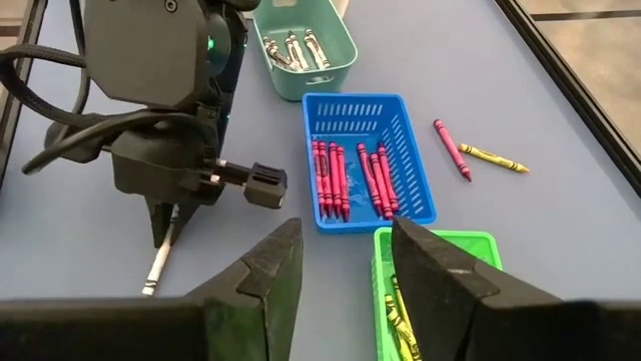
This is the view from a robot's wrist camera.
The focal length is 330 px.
Distance of the blue tray near column 366, row 110 from the gripper fingertips? Answer in a sentence.
Measured at the fingertips, my distance to the blue tray near column 366, row 110 is 28.2 centimetres.
Is the teal tray near column 336, row 45 beyond where the jaws end up after a 20 centimetres advance along their pointing direction?
yes
